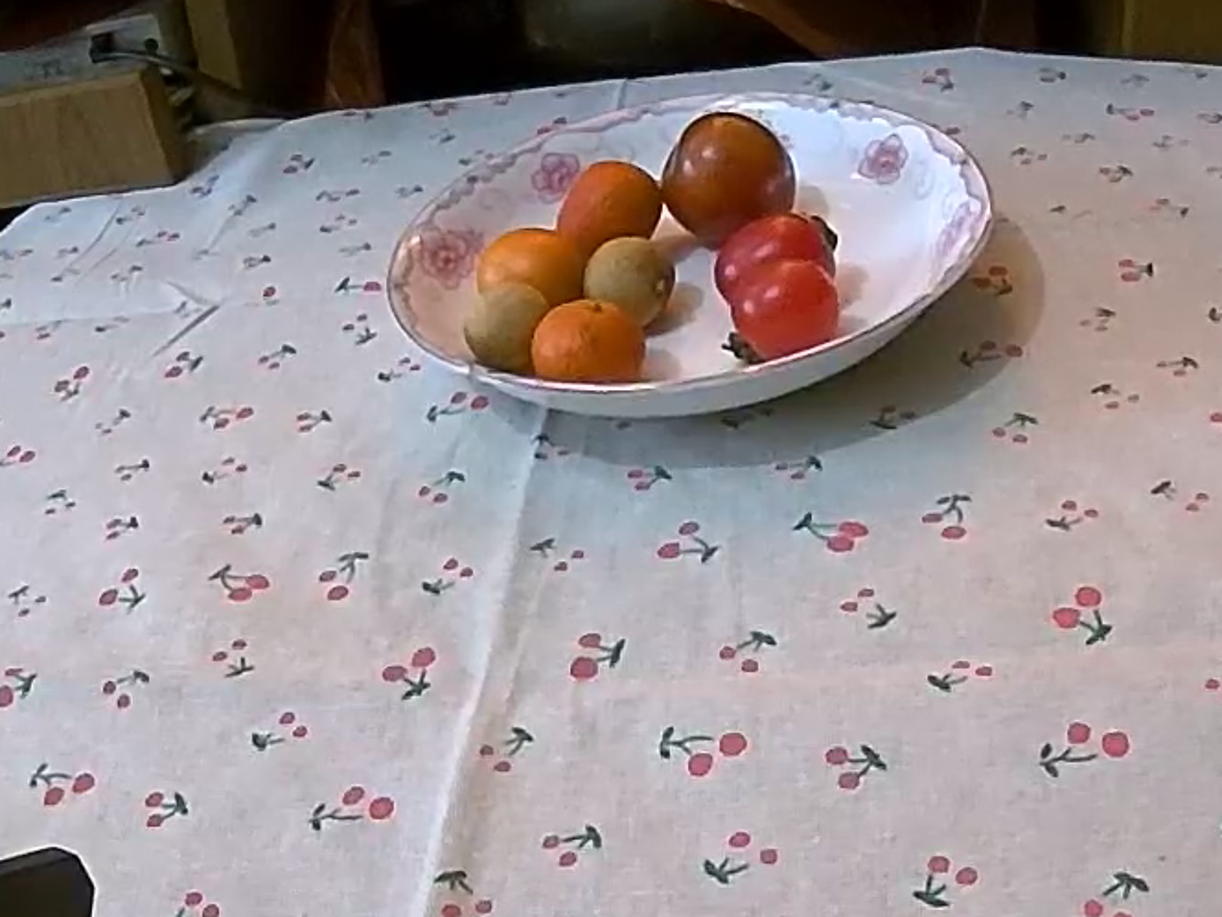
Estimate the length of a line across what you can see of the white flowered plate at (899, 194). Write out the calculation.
True span ≈ 17.8 cm
Edge pixels: (386, 290), (988, 226)
Apparent span = √((988 - 386)² + (290 - 226)²) = 605 px
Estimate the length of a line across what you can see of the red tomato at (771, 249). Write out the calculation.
True span ≈ 3.5 cm
Edge pixels: (715, 267), (829, 231)
Apparent span = √((829 - 715)² + (267 - 231)²) = 120 px
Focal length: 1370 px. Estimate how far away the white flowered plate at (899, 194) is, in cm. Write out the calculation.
Distance = focal length × true span / apparent span = 1370 × 17.8 / 605 = 40.3 cm
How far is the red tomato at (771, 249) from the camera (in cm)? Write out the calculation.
Distance = focal length × true span / apparent span = 1370 × 3.5 / 120 = 40.0 cm
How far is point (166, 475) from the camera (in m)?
0.394
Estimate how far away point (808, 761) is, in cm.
28.5
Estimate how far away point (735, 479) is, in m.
0.359
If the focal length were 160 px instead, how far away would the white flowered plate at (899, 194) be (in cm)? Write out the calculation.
Distance = focal length × true span / apparent span = 160 × 17.8 / 605 = 4.7 cm
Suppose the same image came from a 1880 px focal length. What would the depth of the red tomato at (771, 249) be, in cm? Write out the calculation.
Distance = focal length × true span / apparent span = 1880 × 3.5 / 120 = 54.8 cm
